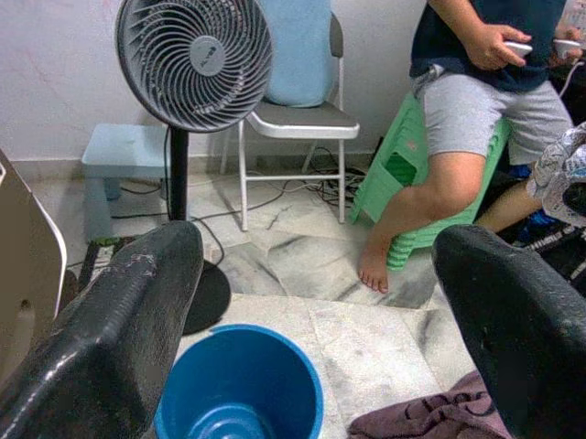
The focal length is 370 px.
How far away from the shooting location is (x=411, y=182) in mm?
1235

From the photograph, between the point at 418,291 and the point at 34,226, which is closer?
the point at 34,226

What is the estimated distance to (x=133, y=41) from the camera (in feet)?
1.817

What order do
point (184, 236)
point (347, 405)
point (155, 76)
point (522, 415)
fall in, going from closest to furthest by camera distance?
point (522, 415)
point (184, 236)
point (155, 76)
point (347, 405)

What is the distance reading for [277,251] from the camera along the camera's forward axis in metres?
1.260

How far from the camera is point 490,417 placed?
526mm

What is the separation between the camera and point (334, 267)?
1.252 meters

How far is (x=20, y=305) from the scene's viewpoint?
30.1 centimetres

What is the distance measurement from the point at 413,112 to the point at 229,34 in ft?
2.523

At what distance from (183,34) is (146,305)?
0.622 m

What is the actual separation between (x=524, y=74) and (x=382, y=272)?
68.9cm

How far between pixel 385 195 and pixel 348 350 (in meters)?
0.565

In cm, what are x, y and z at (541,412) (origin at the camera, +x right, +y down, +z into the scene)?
(4.1, 3.2, 6.3)

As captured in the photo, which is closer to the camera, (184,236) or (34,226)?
(184,236)

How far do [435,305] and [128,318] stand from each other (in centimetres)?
126.5

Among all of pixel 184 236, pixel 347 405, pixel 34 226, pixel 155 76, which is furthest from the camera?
pixel 347 405

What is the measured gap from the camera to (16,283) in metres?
0.302

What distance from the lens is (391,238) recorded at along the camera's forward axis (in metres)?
1.193

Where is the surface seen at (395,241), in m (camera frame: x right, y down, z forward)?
(0.331, 0.072, 1.247)

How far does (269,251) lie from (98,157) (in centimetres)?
58.3

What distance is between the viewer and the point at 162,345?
7.5 cm

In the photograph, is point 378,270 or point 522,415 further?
point 378,270

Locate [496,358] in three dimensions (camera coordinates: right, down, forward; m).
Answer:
(0.040, 0.028, 0.074)
